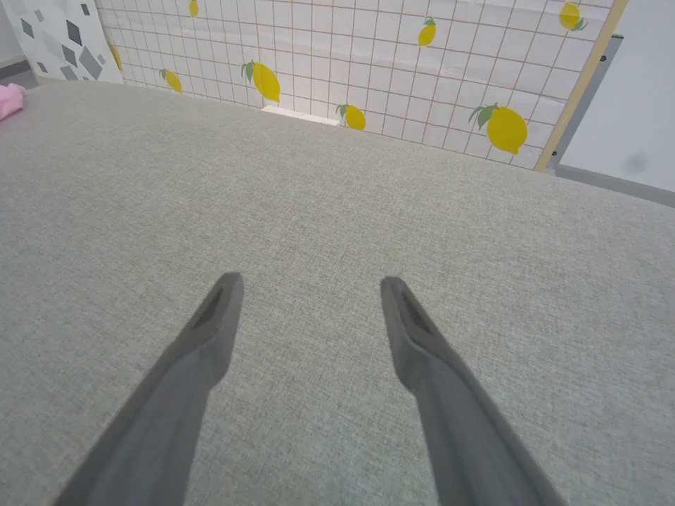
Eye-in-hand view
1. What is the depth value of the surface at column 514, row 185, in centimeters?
29.7 centimeters
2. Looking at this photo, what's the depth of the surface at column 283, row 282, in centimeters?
19.2 centimeters
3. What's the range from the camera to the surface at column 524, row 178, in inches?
12.2 inches
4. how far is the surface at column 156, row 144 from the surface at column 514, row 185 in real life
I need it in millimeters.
309 millimeters
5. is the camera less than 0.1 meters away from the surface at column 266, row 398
nope
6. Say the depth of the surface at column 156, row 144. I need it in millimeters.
296 millimeters
